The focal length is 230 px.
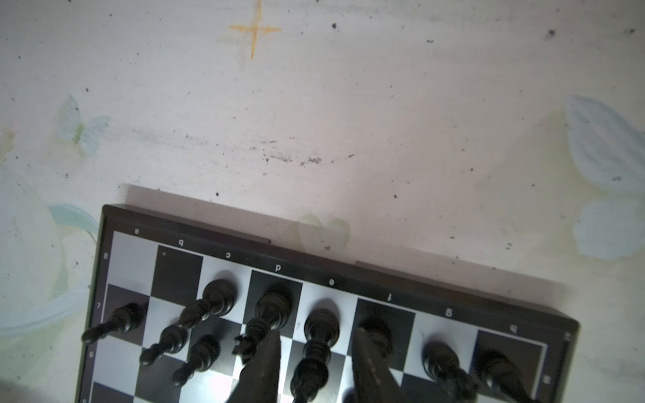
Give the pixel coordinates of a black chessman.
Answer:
(316, 352)

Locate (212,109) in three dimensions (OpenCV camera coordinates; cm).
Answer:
(-7.1, -6.6, 15.4)

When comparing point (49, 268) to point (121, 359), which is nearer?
point (121, 359)

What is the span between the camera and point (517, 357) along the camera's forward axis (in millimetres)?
116

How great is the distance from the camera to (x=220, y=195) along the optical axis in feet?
0.506

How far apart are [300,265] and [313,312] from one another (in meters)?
0.025

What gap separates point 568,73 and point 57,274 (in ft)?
1.189

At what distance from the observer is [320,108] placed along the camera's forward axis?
0.145m

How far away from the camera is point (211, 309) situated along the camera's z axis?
0.406 ft

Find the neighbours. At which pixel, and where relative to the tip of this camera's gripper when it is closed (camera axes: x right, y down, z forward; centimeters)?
[272,306], offset (-2.3, -0.3, 2.8)

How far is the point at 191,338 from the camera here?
0.461 feet

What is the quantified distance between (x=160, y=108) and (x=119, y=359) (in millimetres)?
161

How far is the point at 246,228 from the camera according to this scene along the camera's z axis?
0.152 metres

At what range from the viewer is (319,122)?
14.5 centimetres

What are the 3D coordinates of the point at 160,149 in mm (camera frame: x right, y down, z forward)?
(-110, -42, 160)

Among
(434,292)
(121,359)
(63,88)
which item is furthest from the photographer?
(63,88)

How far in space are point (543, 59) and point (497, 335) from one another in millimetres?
144

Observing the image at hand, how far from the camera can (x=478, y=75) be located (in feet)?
0.433

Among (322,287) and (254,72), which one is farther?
(254,72)
